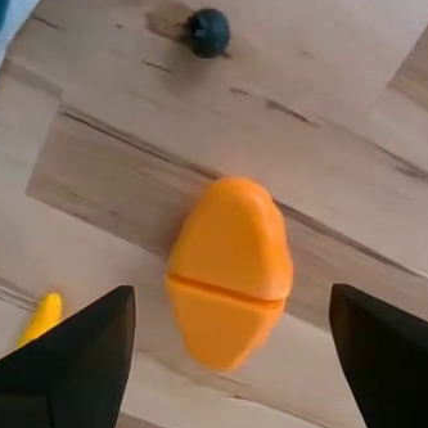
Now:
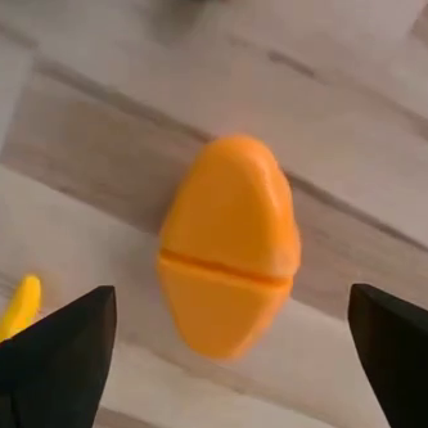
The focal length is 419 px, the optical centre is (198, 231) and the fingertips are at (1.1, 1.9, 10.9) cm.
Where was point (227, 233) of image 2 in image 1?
[227, 260]
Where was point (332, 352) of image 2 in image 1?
[318, 363]
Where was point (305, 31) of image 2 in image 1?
[297, 83]
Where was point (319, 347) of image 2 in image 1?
[307, 359]
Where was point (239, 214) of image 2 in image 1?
[238, 244]
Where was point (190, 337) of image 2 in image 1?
[197, 350]
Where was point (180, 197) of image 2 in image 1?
[188, 229]
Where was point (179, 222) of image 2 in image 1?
[187, 251]
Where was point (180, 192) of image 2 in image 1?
[188, 224]
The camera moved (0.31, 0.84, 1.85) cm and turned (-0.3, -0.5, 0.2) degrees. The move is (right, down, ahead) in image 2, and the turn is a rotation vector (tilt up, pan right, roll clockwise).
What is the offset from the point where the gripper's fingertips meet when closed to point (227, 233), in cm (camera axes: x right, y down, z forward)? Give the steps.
In image 1: (227, 260)
Lens distortion: small
Corrected for the turn = (227, 260) rotated by (0.3, 0.5, -0.2) degrees = (231, 258)
Shift in y = 258 - 233 = 25 px
Pixels from centre = 258 - 231 = 27 px
Depth = (focal length * move down - pixels from centre * move ahead) / shift = (419 * 0.84 - 27 * 1.85) / 25 = (351.96 - 49.95) / 25 = 302.01 / 25 = 12.1 cm
Right of the camera = (x - centre x) * depth / focal length = (227 - 198) * 12.1 / 419 = 0.8 cm
Down from the camera = (y - centre y) * depth / focal length = (233 - 231) * 12.1 / 419 = 0.1 cm
Offset = (right, down, depth) - fingertips = (0.8, 0.1, 12.1) - (1.1, 1.9, 10.9) = (-0.3, -1.8, 1.2) cm
Between the fingers? no
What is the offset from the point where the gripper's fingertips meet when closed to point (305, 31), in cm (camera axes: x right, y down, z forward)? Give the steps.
In image 1: (297, 83)
Lens distortion: small
Corrected for the turn = (297, 83) rotated by (0.3, 0.5, -0.2) degrees = (301, 80)
Shift in y = 80 - 31 = 49 px
Pixels from centre = 80 - 231 = -151 px
Depth = (focal length * move down - pixels from centre * move ahead) / shift = (419 * 0.84 - (-151) * 1.85) / 49 = (351.96 - (-279.35)) / 49 = 631.31 / 49 = 12.9 cm
Right of the camera = (x - centre x) * depth / focal length = (305 - 198) * 12.9 / 419 = 3.3 cm
Down from the camera = (y - centre y) * depth / focal length = (31 - 231) * 12.9 / 419 = -6.2 cm
Offset = (right, down, depth) - fingertips = (3.3, -6.2, 12.9) - (1.1, 1.9, 10.9) = (2.2, -8.1, 2.0) cm
Between the fingers? no
